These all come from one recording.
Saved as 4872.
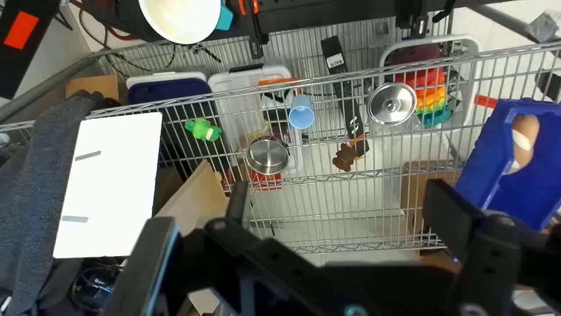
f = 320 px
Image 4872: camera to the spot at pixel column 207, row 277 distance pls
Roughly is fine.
11 centimetres
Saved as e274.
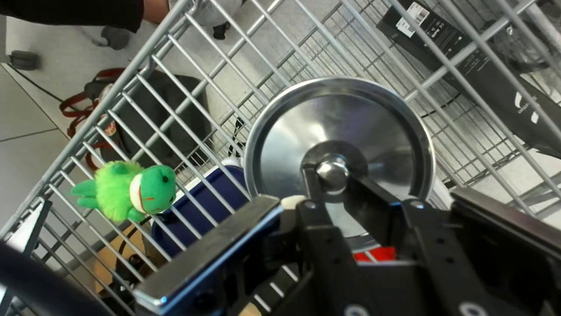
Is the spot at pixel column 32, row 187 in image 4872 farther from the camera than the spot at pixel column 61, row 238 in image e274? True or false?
true
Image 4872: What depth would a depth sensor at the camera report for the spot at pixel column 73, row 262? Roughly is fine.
70 centimetres
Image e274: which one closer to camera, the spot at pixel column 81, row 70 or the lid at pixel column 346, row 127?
the lid at pixel column 346, row 127
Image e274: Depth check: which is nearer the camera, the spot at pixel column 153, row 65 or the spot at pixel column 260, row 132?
the spot at pixel column 260, row 132
